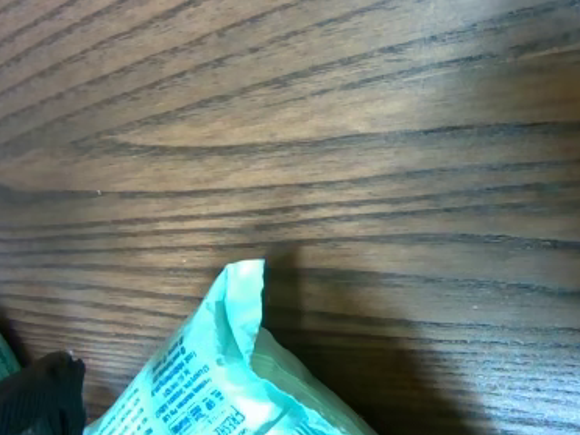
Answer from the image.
Sideways, where's the packet seen at x=225, y=412 compared to the fingertips?
1: 26 millimeters to the right 2: 26 millimeters to the left
2: 26 millimeters to the left

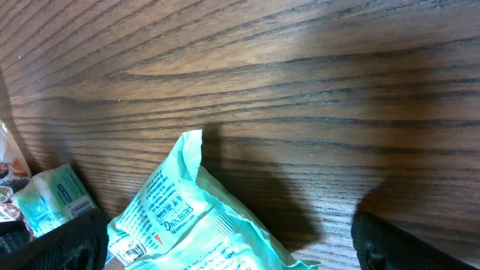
Sideways, where's the green packet seen at x=54, y=199 compared to the fingertips?
1: 123 millimeters to the right 2: 123 millimeters to the left
2: 123 millimeters to the left

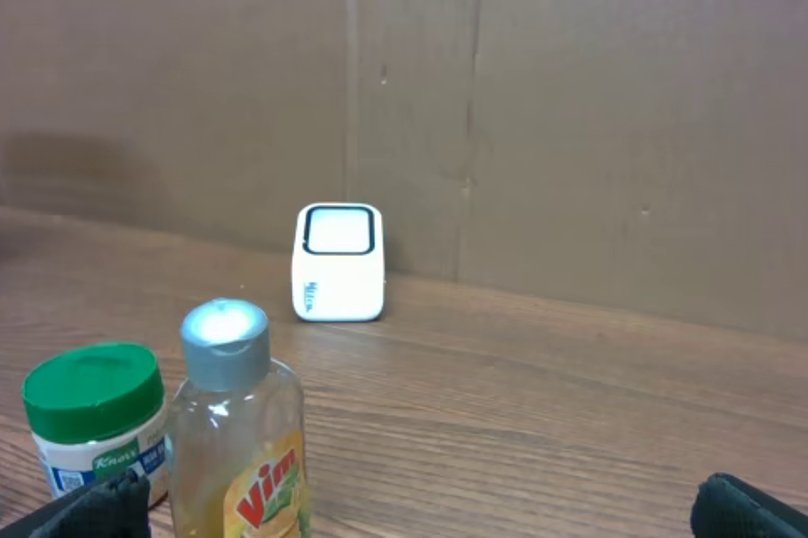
Sideways, where's the bottle seen at x=241, y=493 compared to the fingertips?
1: 78 millimeters to the right 2: 78 millimeters to the left
2: 78 millimeters to the left

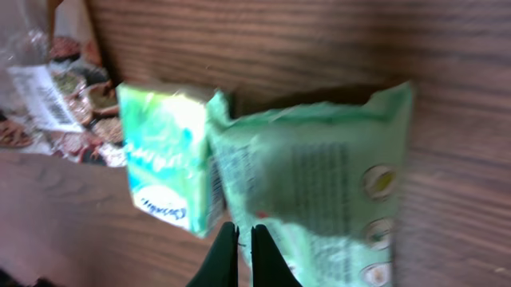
Sideways, where's the green packet seen at x=172, y=172 compared to the fingertips?
1: 40 millimeters to the left 2: 40 millimeters to the right
1: 40 millimeters to the left

